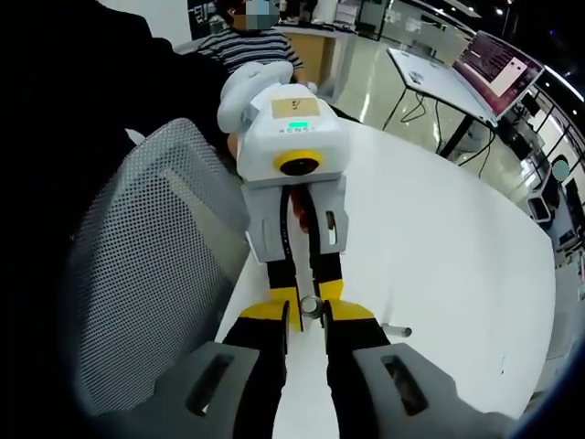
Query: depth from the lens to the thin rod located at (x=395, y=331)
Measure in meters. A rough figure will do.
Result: 0.17 meters, roughly.
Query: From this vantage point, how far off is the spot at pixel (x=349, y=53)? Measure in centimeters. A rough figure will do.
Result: Maybe 165 centimeters.
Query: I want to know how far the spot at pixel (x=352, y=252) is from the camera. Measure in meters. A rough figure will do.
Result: 0.25 meters, roughly.
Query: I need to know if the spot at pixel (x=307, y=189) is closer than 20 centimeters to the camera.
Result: Yep
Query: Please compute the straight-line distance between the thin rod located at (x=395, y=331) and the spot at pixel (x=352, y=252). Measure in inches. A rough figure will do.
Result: The distance is about 5 inches.
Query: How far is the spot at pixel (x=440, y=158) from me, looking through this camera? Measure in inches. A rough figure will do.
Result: The spot at pixel (x=440, y=158) sits about 14 inches away.
